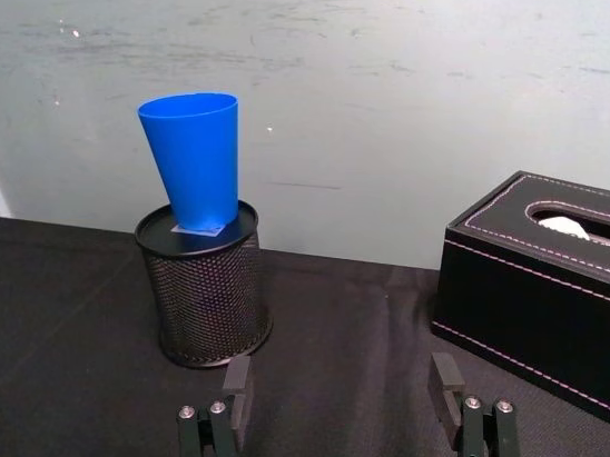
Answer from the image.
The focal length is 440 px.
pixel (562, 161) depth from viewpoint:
572 mm
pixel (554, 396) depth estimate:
278 mm
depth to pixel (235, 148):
286 mm
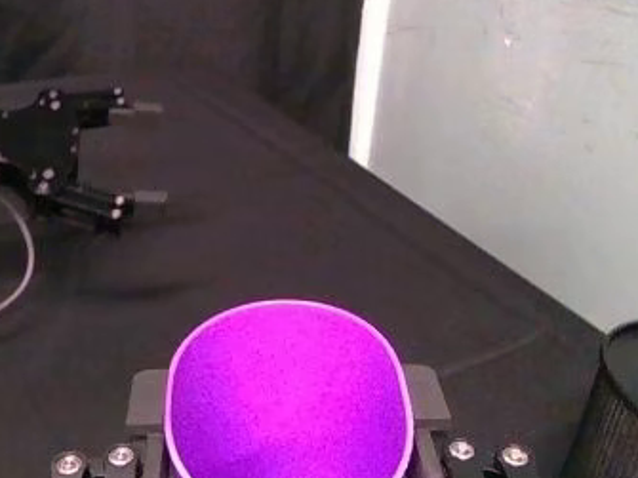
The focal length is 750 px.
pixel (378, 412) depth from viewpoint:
166 mm
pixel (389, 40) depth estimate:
1093 mm
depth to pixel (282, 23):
986 mm
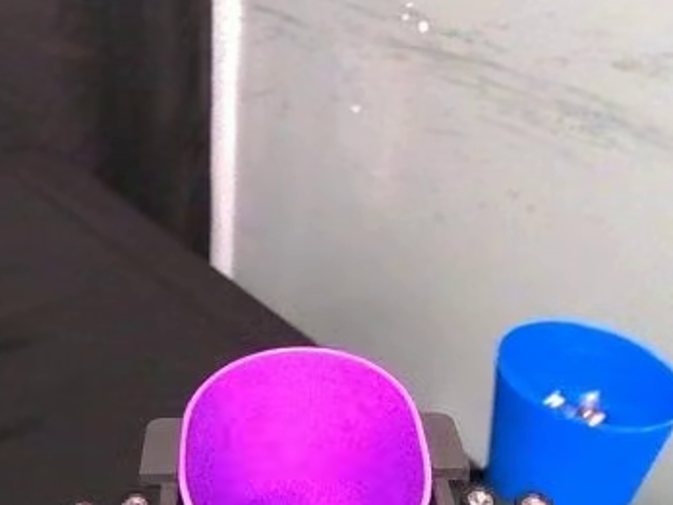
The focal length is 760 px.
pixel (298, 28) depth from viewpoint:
926 mm
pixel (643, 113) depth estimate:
635 mm
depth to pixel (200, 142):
1056 mm
